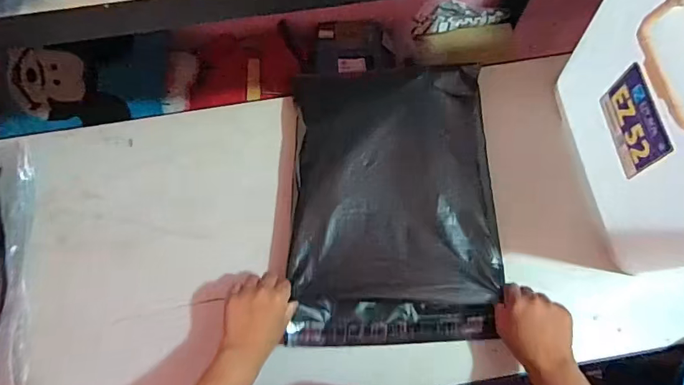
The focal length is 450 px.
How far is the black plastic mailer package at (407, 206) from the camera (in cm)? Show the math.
Endpoints: (393, 69), (393, 344)
Physical size ≈ 37.4 cm
Size in pixels = 344 − 69 = 275 px
Distance = focal length × physical size / size in pixels = 450 × 37.4 / 275 = 61.2 cm
